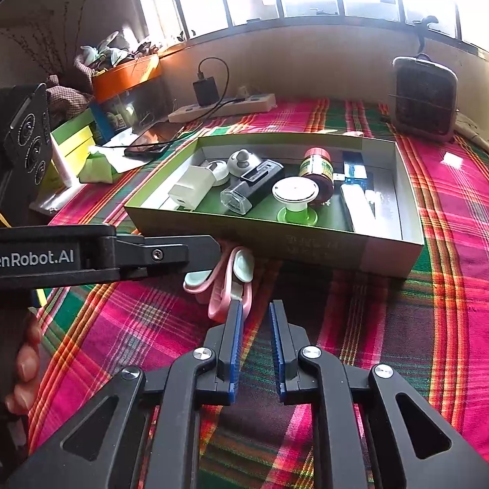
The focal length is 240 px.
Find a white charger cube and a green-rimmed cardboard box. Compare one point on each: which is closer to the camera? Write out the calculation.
White charger cube: at (188, 192), depth ~ 21.4 cm
Green-rimmed cardboard box: at (387, 248), depth ~ 12.5 cm
Compare the depths: 12.5 < 21.4
Closer to the camera: green-rimmed cardboard box
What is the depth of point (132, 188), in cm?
30.2
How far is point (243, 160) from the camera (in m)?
0.239
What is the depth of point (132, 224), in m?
0.236
